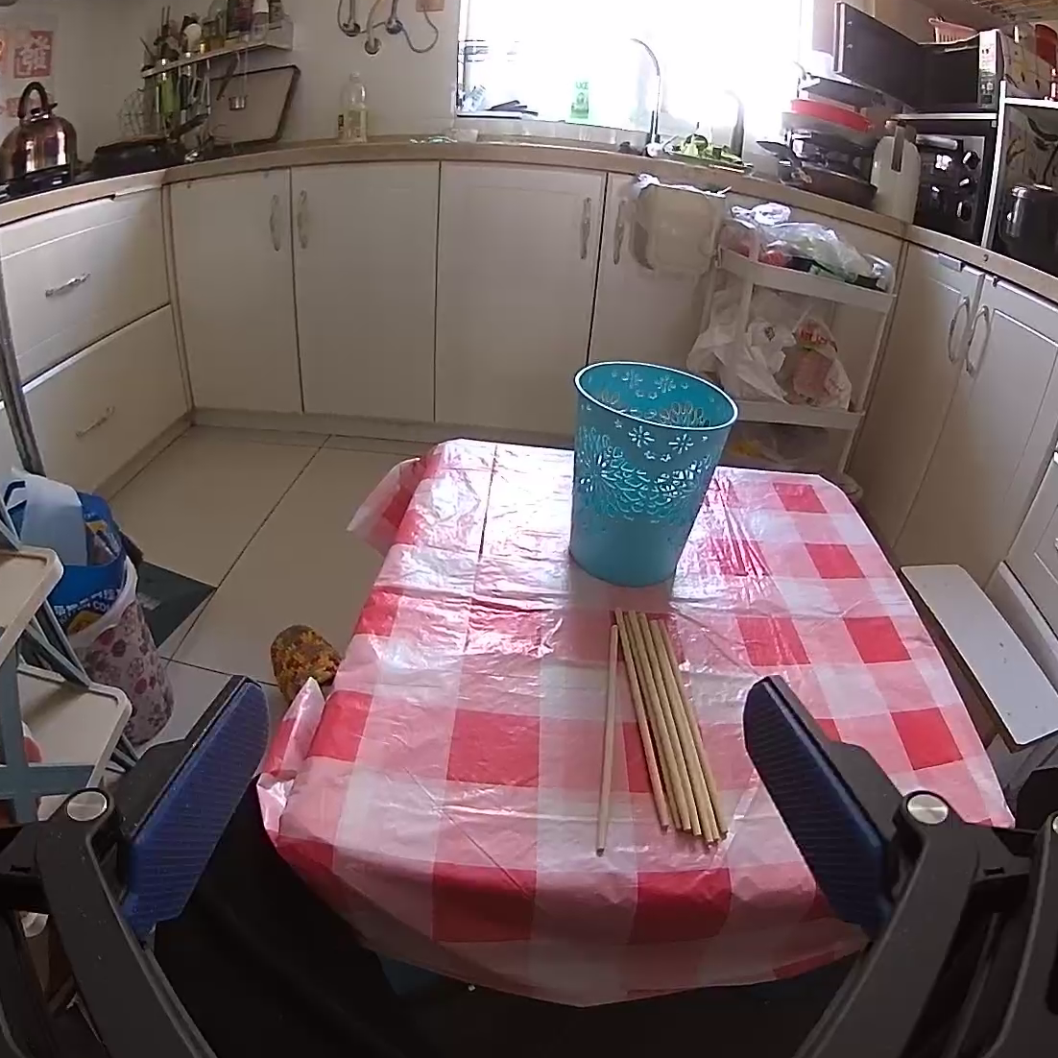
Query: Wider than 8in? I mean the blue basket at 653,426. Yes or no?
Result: no
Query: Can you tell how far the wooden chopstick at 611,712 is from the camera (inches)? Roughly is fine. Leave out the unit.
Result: 15
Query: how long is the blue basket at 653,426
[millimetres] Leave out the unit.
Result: 196
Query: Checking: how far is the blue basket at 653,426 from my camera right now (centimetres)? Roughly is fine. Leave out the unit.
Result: 41
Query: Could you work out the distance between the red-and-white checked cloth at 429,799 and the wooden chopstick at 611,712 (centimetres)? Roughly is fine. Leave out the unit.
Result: 14
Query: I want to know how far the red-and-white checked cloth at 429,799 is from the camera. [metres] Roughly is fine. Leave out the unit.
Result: 0.32
